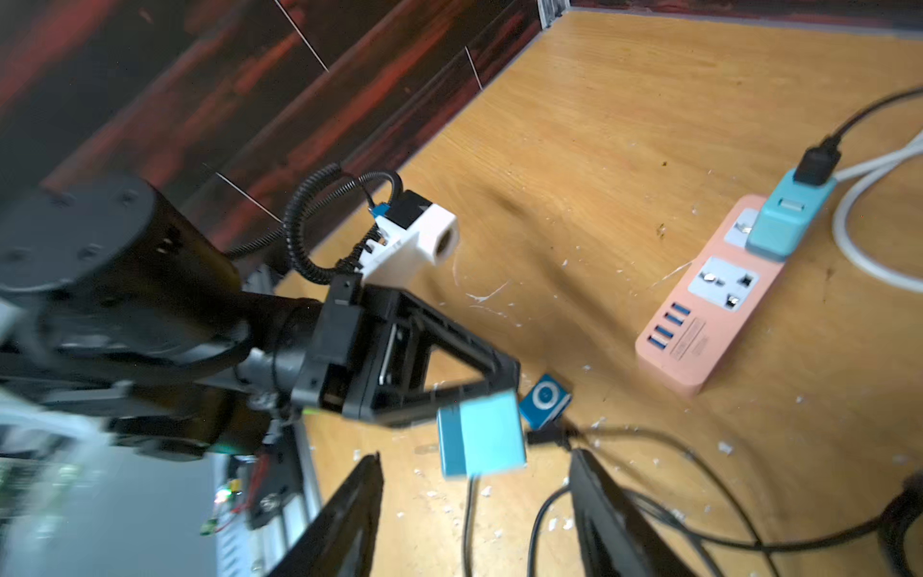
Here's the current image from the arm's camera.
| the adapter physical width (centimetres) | 4.0 |
